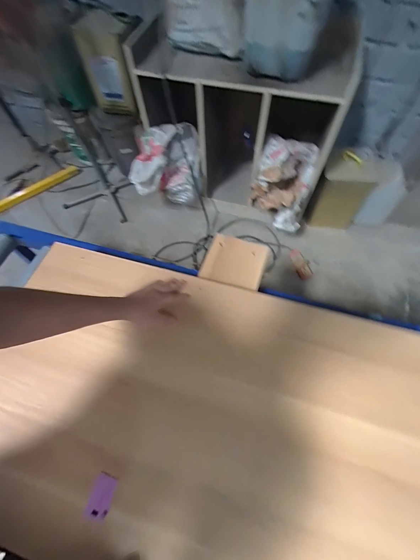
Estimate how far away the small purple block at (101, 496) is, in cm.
44.6
